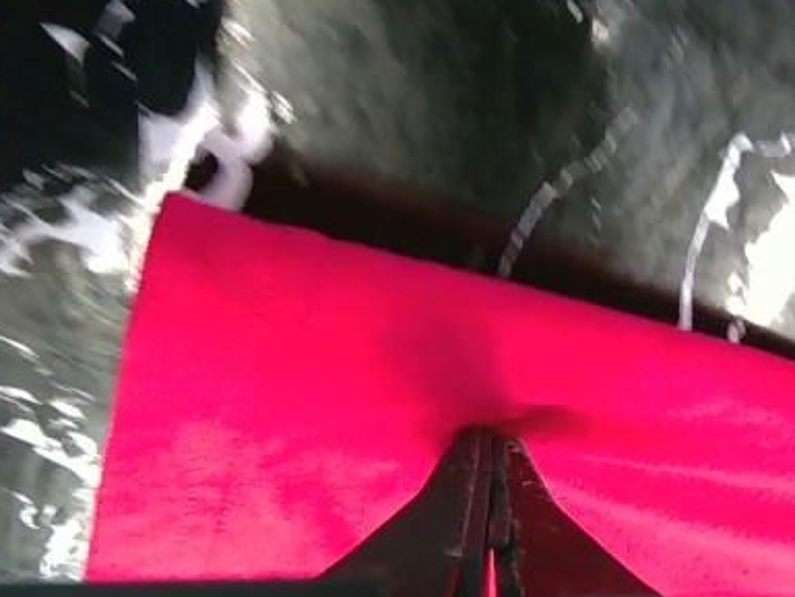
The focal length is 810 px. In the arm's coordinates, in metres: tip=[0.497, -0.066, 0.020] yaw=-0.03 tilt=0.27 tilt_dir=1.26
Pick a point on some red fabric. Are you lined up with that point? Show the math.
Red fabric: at (302, 374)
Spot straight below the gripper: (493, 436)
Error right in the image ≈ -0.033 m
Error up in the image ≈ 0.020 m
Image right, in the arm's axes = (cos(yaw), sin(yaw)) = (cos(-0.03), sin(-0.03)) = (1.000, -0.030)
Image up, in the arm's axes = (-sin(yaw), cos(yaw)) = (0.030, 1.000)
Move = error right × image right + error up × image up = -0.033 × (1.000, -0.030) + 0.020 × (0.030, 1.000) = (-0.032, 0.021) m
New position = tip + move = (0.497, -0.066) + (-0.032, 0.021) = (0.465, -0.045) m
Length of the move = √((-0.032)² + 0.021²) = 0.038 m
Lined up (within 0.02 m)? 0.038 ≥ 0.02, so no
